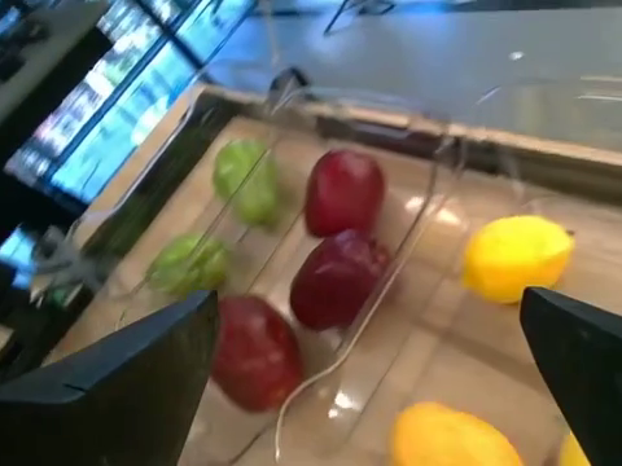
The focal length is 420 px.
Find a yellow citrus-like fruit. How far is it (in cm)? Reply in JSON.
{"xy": [517, 253], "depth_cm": 25.7}
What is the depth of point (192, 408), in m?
0.091
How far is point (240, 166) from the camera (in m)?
0.433
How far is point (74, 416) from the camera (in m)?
0.056
